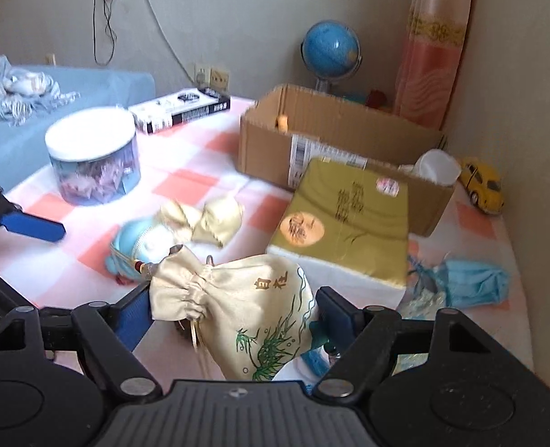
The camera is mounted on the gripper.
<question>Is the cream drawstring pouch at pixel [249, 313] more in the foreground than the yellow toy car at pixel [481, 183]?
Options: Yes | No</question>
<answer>Yes</answer>
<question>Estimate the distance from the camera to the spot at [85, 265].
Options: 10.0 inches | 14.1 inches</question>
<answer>10.0 inches</answer>
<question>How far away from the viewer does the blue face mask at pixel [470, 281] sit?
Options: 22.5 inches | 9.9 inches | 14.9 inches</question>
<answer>9.9 inches</answer>
